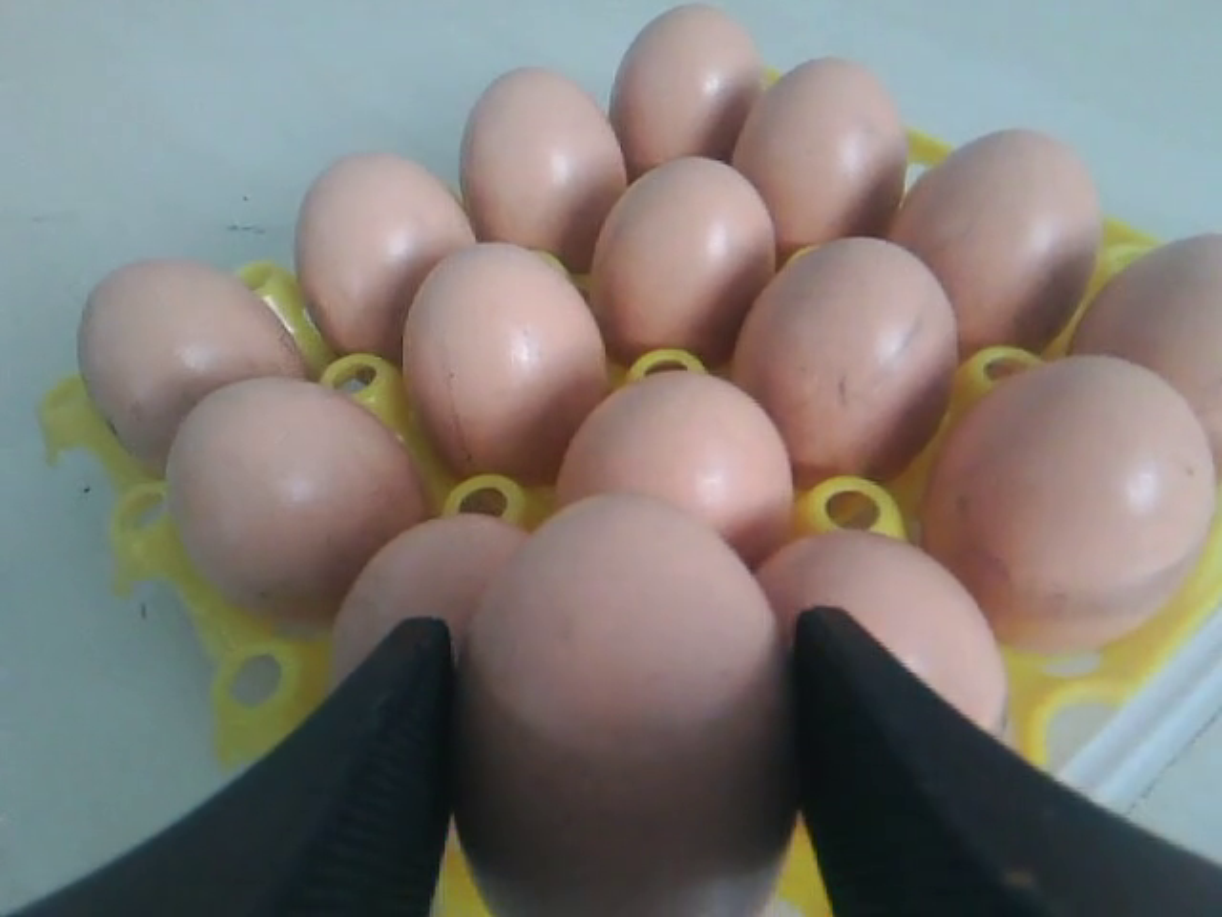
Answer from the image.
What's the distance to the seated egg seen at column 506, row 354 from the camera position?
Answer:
approx. 17.9 cm
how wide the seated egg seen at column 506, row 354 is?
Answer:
approx. 4.1 cm
